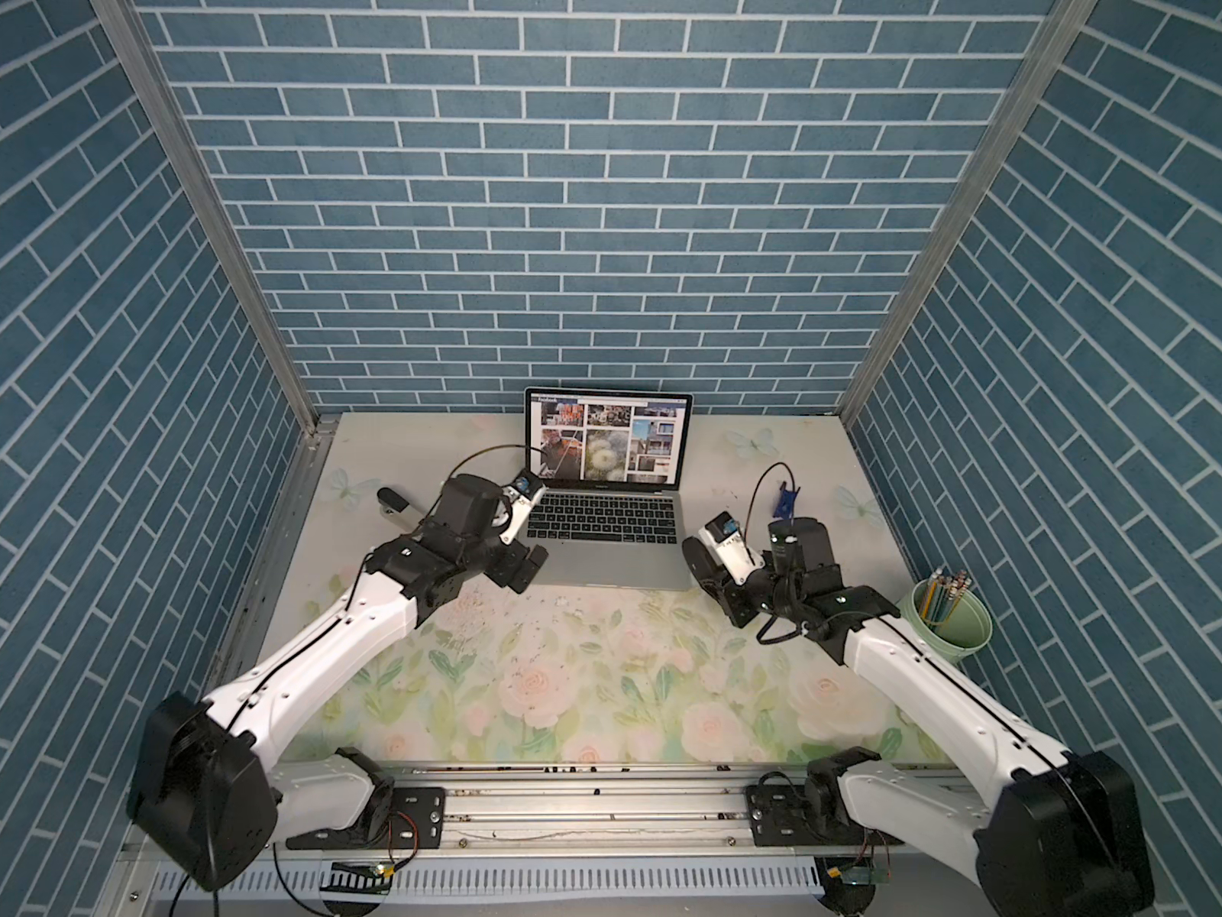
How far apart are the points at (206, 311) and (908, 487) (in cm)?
127.9
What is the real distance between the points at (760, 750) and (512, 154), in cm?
95.1
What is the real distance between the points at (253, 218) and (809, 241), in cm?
93.0
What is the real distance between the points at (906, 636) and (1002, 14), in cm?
80.5
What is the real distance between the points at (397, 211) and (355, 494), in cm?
51.9
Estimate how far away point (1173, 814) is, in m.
0.616
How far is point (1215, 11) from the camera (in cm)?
56.6
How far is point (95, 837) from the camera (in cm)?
68.9
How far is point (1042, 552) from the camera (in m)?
0.769
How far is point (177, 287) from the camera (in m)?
0.838
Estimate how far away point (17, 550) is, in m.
0.584
